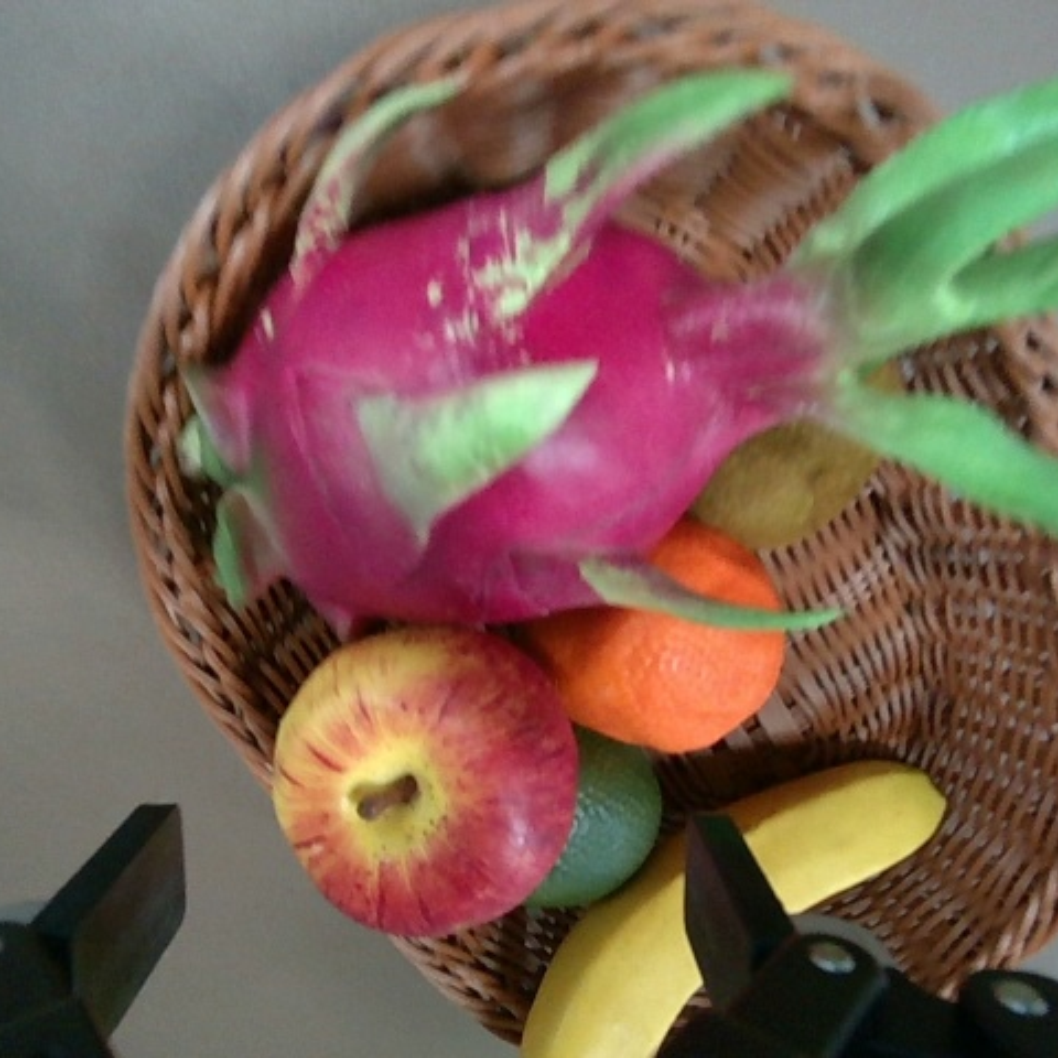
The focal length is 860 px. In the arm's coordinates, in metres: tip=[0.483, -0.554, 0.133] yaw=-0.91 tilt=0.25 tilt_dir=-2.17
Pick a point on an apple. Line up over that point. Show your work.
Apple: pixel (428, 776)
Going straight down, the gripper lands at: (433, 799)
Error right in the image ≈ -0.002 m
Error up in the image ≈ 0.003 m
Image right, in the arm's axes = (cos(yaw), sin(yaw)) = (cos(-0.91), sin(-0.91)) = (0.614, -0.790)
Image up, in the arm's axes = (-sin(yaw), cos(yaw)) = (0.790, 0.614)
Move = error right × image right + error up × image up = -0.002 × (0.614, -0.790) + 0.003 × (0.790, 0.614) = (0.001, 0.003) m
Goal = tip + move = (0.483, -0.554) + (0.001, 0.003) = (0.484, -0.551) m
Distance to move = √(0.001² + 0.003²) = 0.003 m
Lined up to begin with (within 0.02 m)? 0.003 < 0.02, so yes
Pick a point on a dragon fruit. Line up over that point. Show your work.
Dragon fruit: pixel (505, 430)
Going straight down, the gripper lands at: (433, 799)
Error right in the image ≈ 0.015 m
Error up in the image ≈ 0.082 m
Image right, in the arm's axes = (cos(yaw), sin(yaw)) = (cos(-0.91), sin(-0.91)) = (0.614, -0.790)
Image up, in the arm's axes = (-sin(yaw), cos(yaw)) = (0.790, 0.614)
Move = error right × image right + error up × image up = 0.015 × (0.614, -0.790) + 0.082 × (0.790, 0.614) = (0.074, 0.038) m
Goal = tip + move = (0.483, -0.554) + (0.074, 0.038) = (0.557, -0.516) m
Distance to move = √(0.074² + 0.038²) = 0.083 m
Lined up to begin with (within 0.02 m)? 0.083 ≥ 0.02, so no
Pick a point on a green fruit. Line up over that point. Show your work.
Green fruit: pixel (605, 827)
Going straight down, the gripper lands at: (433, 799)
Error right in the image ≈ 0.049 m
Error up in the image ≈ -0.052 m
Image right, in the arm's axes = (cos(yaw), sin(yaw)) = (cos(-0.91), sin(-0.91)) = (0.614, -0.790)
Image up, in the arm's axes = (-sin(yaw), cos(yaw)) = (0.790, 0.614)
Move = error right × image right + error up × image up = 0.049 × (0.614, -0.790) + (-0.052) × (0.790, 0.614) = (-0.011, -0.071) m
Goal = tip + move = (0.483, -0.554) + (-0.011, -0.071) = (0.472, -0.625) m
Distance to move = √((-0.011)² + (-0.071)²) = 0.072 m
Lined up to begin with (within 0.02 m)? 0.072 ≥ 0.02, so no
